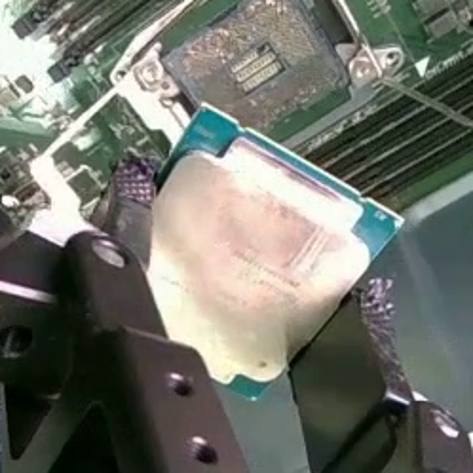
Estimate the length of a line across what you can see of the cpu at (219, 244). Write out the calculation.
Actual size ≈ 4.2 cm
Edge pixels: (153, 204), (331, 312)
Size in the image = √((331 − 153)² + (312 − 204)²) = 208 px
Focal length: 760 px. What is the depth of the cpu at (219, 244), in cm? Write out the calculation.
Depth = focal length × actual size / size in the image = 760 × 4.2 / 208 = 15.3 cm
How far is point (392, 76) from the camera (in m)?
0.305
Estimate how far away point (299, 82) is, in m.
0.305
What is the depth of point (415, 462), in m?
0.109
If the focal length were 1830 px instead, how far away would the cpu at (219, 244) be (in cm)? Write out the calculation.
Depth = focal length × actual size / size in the image = 1830 × 4.2 / 208 = 37.0 cm
